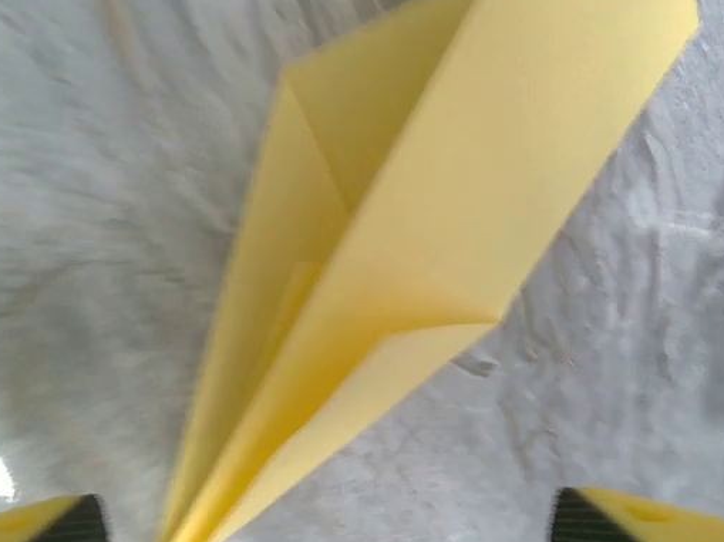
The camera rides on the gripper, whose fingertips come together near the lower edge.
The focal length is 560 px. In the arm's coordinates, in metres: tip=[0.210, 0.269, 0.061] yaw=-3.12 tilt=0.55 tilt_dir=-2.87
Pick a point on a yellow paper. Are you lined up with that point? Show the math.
Yellow paper: pixel (554, 50)
Spot straight below the gripper: (244, 426)
Error right in the picture ≈ 0.068 m
Error up in the picture ≈ 0.078 m
Picture right, in the arm's axes = (cos(yaw), sin(yaw)) = (cos(-3.12), sin(-3.12)) = (-1.000, -0.022)
Picture up, in the arm's axes = (-sin(yaw), cos(yaw)) = (0.022, -1.000)
Move = error right · picture right + error up · picture up = 0.068 · (-1.000, -0.022) + 0.078 · (0.022, -1.000) = (-0.066, -0.079) m
Target = tip + move = (0.210, 0.269) + (-0.066, -0.079) = (0.144, 0.190) m
Distance to move = √((-0.066)² + (-0.079)²) = 0.103 m
Lined up (within 0.02 m)? 0.103 ≥ 0.02, so no
